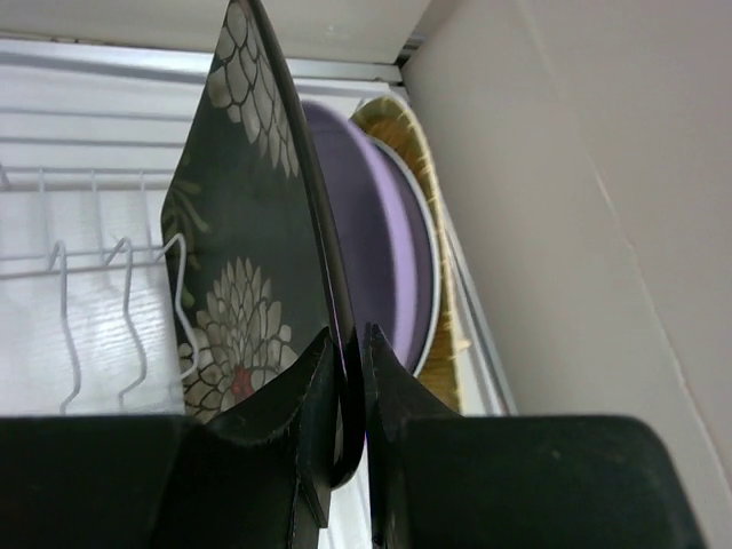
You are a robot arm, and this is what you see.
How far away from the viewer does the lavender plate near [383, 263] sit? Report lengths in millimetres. 200 mm
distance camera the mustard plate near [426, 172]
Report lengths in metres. 0.237 m
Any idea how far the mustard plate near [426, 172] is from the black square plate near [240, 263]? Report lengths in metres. 0.106 m
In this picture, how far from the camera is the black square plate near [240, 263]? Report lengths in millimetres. 220 mm
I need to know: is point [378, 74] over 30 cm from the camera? yes
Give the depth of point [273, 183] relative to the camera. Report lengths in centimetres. 17.7 cm
